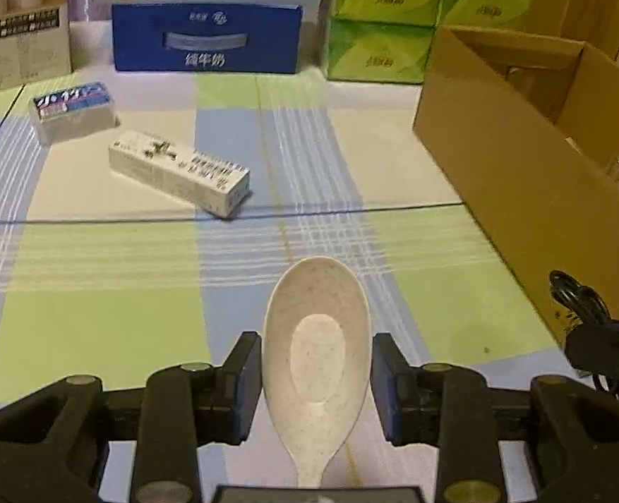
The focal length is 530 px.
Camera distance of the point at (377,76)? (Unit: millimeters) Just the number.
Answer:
647
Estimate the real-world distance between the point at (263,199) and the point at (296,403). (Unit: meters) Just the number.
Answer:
0.322
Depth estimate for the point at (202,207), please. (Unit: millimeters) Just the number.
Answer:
438
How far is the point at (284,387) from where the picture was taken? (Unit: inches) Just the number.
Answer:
6.0
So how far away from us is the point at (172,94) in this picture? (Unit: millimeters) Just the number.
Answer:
573
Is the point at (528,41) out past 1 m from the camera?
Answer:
no
